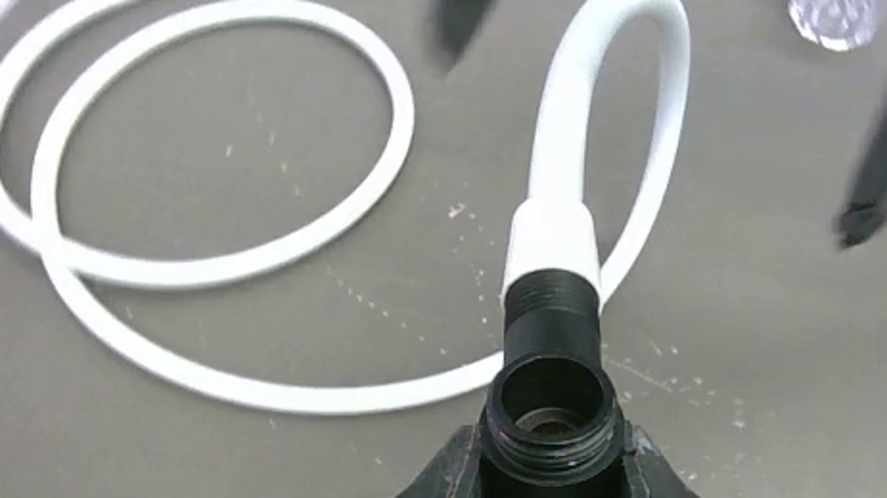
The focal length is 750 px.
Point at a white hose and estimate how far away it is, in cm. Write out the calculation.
Pixel: (278, 397)
Endpoints: (46, 271), (407, 147)
Size in the image = √((407 - 46)² + (271 - 147)²) = 382 px
Real size ≈ 22.9 cm
Depth = focal length × real size / size in the image = 750 × 22.9 / 382 = 45.0 cm
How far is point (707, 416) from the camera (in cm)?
41.6
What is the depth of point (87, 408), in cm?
41.4
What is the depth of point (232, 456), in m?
0.402
